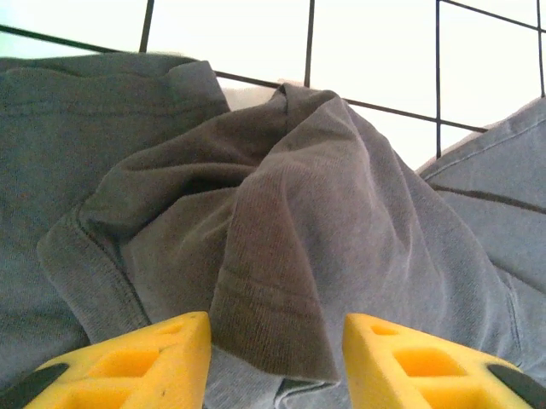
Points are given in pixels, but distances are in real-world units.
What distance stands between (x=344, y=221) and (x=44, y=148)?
0.153 metres

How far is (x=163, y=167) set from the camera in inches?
6.43

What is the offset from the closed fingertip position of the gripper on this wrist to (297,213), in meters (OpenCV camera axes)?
(0.008, -0.032, 0.025)

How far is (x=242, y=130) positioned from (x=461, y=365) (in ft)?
0.482

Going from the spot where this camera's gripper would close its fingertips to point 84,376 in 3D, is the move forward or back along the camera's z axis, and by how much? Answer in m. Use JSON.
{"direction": "back", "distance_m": 0.033}

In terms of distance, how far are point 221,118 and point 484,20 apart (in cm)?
23.3

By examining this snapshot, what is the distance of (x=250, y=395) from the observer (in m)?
0.108

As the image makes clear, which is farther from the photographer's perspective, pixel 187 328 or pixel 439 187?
pixel 439 187

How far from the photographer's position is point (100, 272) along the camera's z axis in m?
0.151

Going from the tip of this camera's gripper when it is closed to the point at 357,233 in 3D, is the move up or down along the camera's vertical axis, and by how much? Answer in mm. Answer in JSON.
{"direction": "up", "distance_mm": 24}

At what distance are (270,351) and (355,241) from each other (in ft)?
0.196

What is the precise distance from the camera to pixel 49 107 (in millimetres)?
173

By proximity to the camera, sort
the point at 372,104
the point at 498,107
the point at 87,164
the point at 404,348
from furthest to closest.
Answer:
the point at 498,107 > the point at 372,104 > the point at 87,164 > the point at 404,348

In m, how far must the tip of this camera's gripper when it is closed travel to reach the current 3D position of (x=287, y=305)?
0.007

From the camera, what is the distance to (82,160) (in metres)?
0.173

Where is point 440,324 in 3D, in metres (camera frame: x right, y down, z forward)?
(0.090, 0.063, 0.178)

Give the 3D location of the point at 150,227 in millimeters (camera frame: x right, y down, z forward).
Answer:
(-55, 10, 153)

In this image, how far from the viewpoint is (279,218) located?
0.108 meters

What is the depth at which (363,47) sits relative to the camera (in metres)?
0.229

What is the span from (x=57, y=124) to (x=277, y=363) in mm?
163

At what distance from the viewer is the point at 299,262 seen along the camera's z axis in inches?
3.99

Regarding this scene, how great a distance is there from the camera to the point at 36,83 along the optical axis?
172mm

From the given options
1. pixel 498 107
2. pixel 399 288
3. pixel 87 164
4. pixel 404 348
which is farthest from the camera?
pixel 498 107

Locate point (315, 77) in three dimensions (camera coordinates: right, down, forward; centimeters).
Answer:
(2.8, -8.3, 21.6)

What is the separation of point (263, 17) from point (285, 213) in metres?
0.161

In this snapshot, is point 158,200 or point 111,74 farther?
point 111,74

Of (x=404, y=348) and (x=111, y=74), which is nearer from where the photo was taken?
(x=404, y=348)
